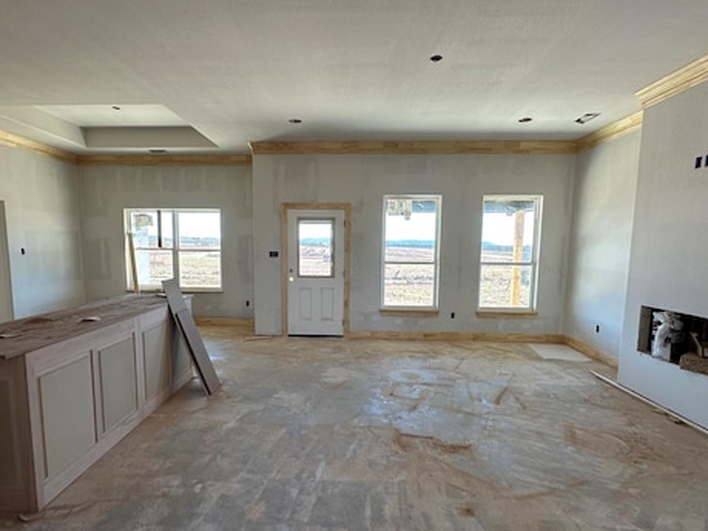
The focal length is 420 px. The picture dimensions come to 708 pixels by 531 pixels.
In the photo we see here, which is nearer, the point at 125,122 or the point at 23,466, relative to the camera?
the point at 23,466

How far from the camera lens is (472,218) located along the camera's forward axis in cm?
657

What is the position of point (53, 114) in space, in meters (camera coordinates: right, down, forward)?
(-4.35, -2.15, 5.90)

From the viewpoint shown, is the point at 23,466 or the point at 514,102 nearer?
the point at 23,466

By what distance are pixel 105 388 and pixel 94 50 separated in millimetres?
2618

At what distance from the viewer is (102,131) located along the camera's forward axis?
6.64 meters

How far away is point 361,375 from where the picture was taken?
15.6 ft

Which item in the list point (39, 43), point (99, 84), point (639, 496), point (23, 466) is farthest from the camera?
point (99, 84)

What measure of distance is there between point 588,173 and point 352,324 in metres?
4.06

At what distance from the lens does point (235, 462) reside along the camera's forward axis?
2.79 meters

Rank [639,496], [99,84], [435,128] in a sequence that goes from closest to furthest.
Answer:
[639,496] < [99,84] < [435,128]

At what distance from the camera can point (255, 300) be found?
6.53 meters

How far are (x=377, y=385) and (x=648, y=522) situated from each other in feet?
8.42

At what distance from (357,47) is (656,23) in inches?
80.3

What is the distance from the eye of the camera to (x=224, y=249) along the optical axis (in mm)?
7585

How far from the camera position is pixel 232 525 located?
213 centimetres

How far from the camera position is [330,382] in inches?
178

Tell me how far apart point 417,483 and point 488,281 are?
4.59 m

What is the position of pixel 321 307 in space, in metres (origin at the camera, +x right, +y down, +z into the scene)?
(-0.54, 0.70, 6.61)

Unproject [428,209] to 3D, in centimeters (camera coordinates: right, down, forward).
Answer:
(113, -86, 666)

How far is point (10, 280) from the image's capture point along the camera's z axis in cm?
584

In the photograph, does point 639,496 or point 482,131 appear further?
point 482,131

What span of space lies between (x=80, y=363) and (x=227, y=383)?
78.4 inches
